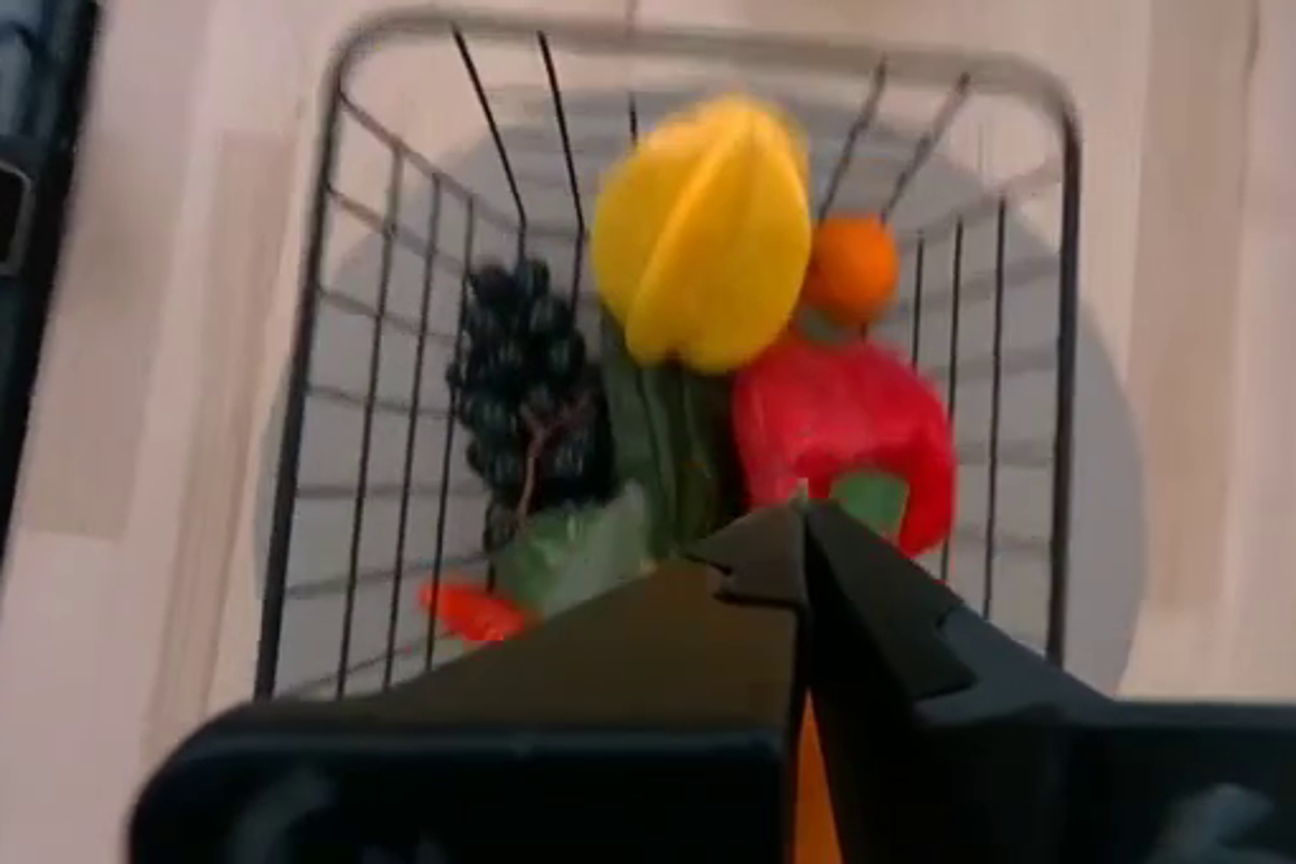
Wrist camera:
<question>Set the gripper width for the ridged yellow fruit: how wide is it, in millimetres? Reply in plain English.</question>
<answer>The breadth of the ridged yellow fruit is about 70 mm.</answer>
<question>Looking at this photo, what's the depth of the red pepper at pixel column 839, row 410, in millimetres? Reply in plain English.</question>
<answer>The red pepper at pixel column 839, row 410 is at a depth of 260 mm.</answer>
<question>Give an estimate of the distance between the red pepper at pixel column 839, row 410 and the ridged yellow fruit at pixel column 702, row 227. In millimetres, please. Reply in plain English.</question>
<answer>The estimated distance from the ridged yellow fruit at pixel column 702, row 227 to the red pepper at pixel column 839, row 410 is 73 mm.</answer>
